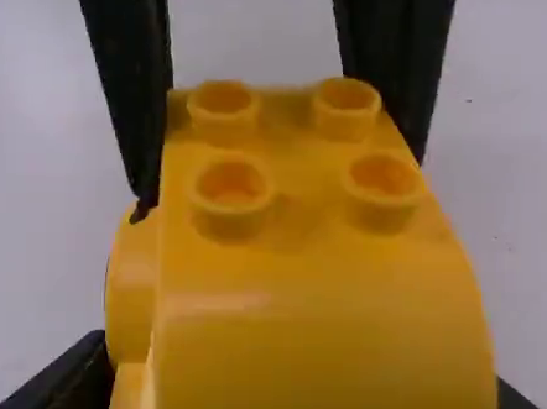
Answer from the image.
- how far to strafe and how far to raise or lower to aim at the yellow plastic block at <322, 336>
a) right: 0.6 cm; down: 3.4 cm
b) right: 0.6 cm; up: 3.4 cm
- b) right: 0.6 cm; up: 3.4 cm
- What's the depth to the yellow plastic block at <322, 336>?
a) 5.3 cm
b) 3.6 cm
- a) 5.3 cm
